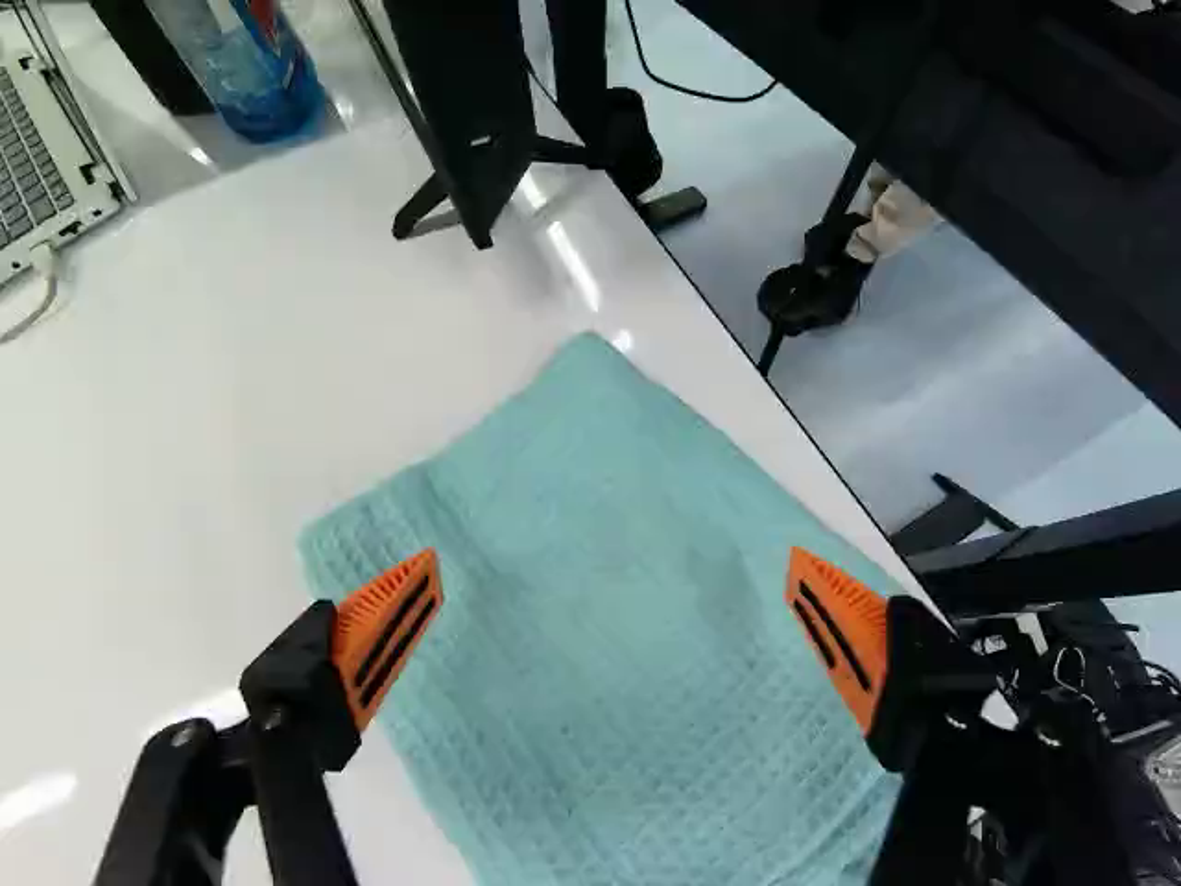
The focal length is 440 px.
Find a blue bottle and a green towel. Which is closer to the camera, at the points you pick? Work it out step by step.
Blue bottle: at (266, 83), depth ≈ 30.6 cm
Green towel: at (611, 611), depth ≈ 20.3 cm
Comparison: 20.3 < 30.6
Closer to the camera: green towel
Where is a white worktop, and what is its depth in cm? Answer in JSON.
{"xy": [185, 423], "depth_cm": 24.7}
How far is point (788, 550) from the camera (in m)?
0.21
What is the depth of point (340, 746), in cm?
11.8
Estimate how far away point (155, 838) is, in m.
0.08
